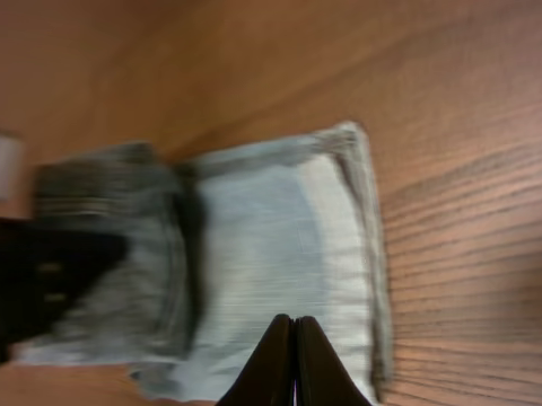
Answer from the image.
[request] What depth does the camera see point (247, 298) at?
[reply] about 13.2 inches
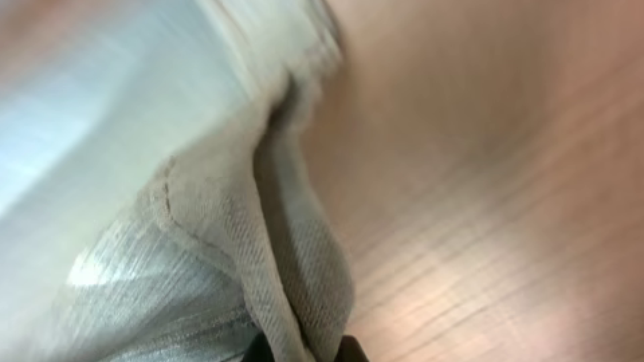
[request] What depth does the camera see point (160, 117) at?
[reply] about 6.5 inches
